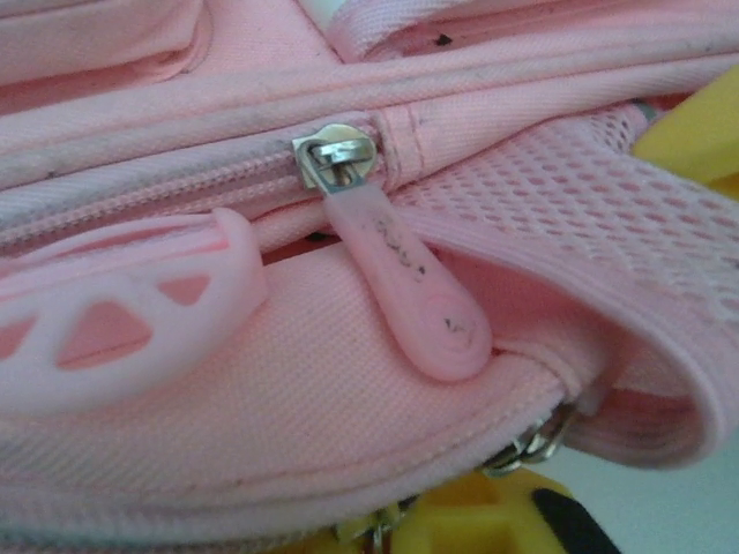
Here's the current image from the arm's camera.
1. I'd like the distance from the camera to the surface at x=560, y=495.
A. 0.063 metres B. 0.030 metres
A
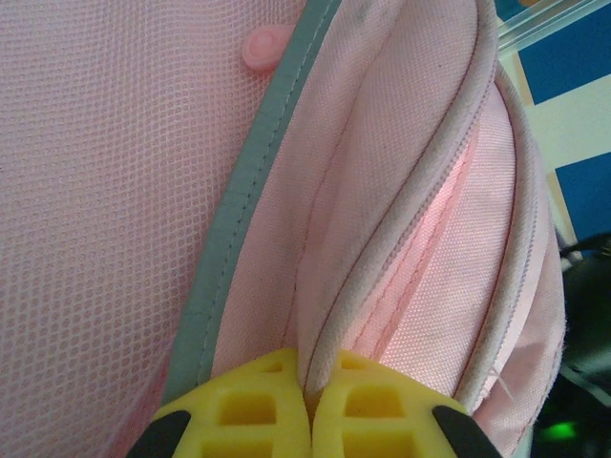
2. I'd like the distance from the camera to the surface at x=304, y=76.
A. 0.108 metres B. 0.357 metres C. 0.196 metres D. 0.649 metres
A
